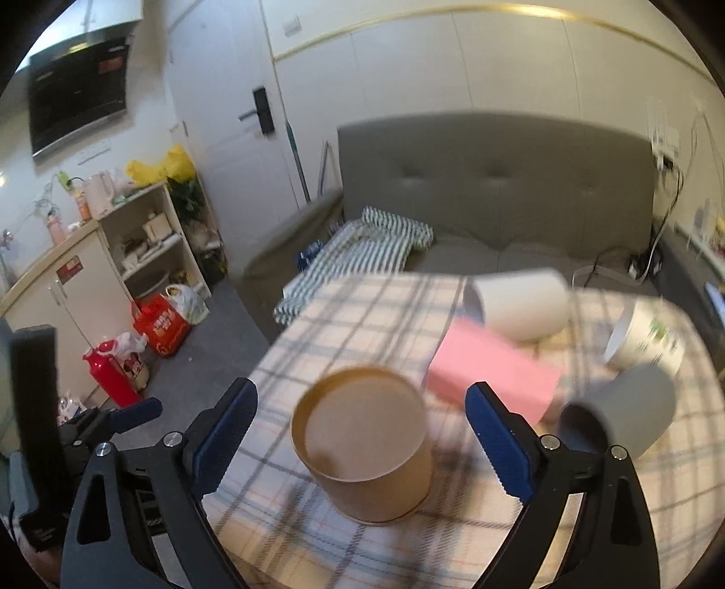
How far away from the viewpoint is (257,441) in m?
0.219

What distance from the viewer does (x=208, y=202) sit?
63.23 inches

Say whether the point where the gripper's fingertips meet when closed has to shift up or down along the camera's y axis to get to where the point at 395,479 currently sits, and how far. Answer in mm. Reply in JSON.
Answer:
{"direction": "down", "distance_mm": 46}

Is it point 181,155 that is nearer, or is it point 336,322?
point 336,322

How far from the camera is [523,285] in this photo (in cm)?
22.9

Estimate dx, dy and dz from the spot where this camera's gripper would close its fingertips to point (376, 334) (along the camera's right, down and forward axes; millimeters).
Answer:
(15, -3, 183)

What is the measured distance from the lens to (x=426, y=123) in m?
0.759

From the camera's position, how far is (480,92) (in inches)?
26.35

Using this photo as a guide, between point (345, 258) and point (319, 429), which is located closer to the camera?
point (319, 429)

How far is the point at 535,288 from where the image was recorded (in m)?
0.225

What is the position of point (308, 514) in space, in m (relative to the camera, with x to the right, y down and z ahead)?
(-0.039, 0.155, 0.161)

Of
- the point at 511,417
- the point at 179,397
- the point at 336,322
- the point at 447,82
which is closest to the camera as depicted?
the point at 511,417

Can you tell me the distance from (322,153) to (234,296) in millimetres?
975

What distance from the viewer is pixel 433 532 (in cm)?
13.8

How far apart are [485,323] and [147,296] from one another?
165.6cm

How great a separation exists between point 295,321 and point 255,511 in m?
0.240

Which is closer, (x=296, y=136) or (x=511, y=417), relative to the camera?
(x=511, y=417)

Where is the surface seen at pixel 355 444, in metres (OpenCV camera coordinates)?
(-0.004, 0.071, 0.130)

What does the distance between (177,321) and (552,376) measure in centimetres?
153.9

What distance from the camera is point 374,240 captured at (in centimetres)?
88.3

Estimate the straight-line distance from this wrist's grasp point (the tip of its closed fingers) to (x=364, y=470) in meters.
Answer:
0.044

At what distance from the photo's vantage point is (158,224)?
1.286 m

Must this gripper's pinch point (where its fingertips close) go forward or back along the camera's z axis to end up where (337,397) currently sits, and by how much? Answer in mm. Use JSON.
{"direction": "forward", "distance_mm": 27}

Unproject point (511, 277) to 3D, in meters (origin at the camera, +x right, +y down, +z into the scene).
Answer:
(0.143, -0.026, 0.240)

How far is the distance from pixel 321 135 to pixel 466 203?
67.6 cm

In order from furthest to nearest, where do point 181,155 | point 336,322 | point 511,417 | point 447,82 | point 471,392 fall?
1. point 181,155
2. point 447,82
3. point 336,322
4. point 471,392
5. point 511,417

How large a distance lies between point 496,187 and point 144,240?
186.5 cm
